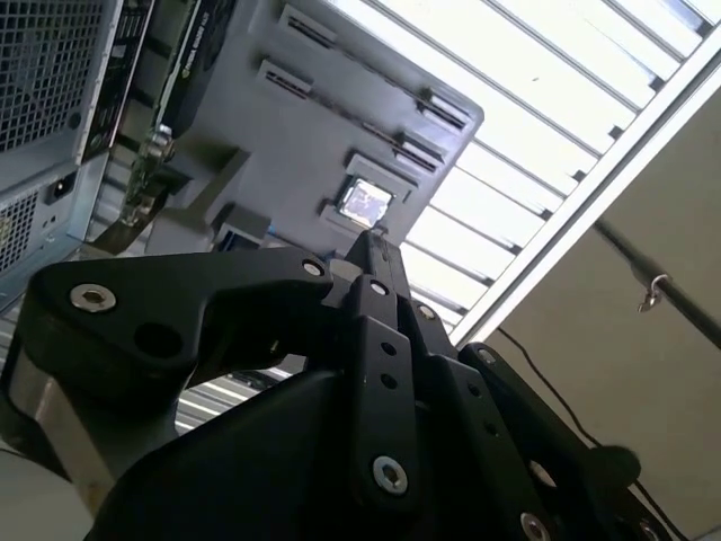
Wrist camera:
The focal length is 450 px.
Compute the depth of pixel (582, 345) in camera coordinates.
149.8 cm.
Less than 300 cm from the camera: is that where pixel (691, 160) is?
Yep.
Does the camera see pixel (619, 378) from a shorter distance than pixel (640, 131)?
Nope.
